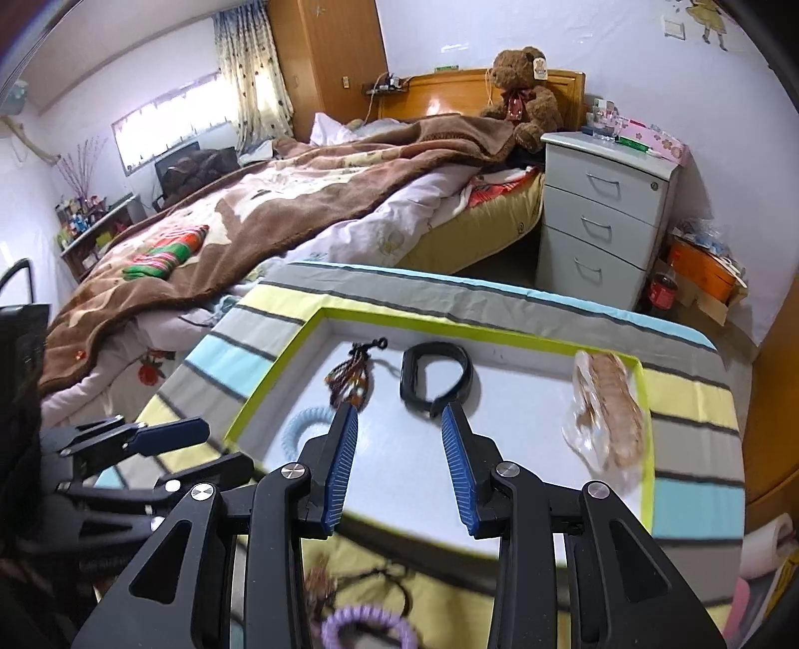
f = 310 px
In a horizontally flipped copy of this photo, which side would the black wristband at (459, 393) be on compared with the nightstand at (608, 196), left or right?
Right.

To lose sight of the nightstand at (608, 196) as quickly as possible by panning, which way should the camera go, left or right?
Left.

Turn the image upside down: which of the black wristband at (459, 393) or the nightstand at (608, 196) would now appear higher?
The black wristband.

